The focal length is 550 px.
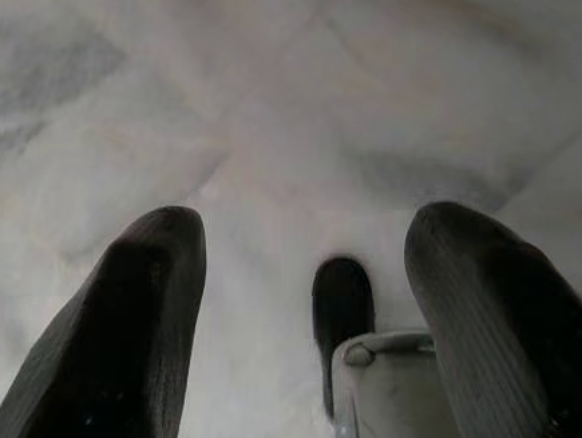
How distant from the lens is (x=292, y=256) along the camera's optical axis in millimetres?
670

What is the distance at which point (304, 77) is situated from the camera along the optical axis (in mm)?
674

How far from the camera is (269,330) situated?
0.669 metres

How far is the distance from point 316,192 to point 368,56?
183 mm

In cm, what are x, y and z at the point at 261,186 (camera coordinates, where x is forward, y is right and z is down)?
(67.3, -3.7, -4.0)

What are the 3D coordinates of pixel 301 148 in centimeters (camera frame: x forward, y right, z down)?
(67.2, 1.3, -8.8)

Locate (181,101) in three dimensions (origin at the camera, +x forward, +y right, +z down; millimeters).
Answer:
(677, -139, -149)

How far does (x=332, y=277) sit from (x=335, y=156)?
0.148 meters

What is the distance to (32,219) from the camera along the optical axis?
2.232 feet

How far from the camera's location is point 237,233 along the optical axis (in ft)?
2.207

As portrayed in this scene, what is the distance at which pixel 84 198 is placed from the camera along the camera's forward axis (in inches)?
26.72

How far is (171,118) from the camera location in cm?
67.7

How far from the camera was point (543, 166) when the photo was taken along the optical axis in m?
0.677

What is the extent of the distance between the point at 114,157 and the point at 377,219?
33.9 centimetres

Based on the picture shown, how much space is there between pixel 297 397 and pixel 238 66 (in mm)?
412

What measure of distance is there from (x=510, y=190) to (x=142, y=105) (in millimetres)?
469

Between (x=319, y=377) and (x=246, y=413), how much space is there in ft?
0.320

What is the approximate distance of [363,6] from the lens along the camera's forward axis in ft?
2.229
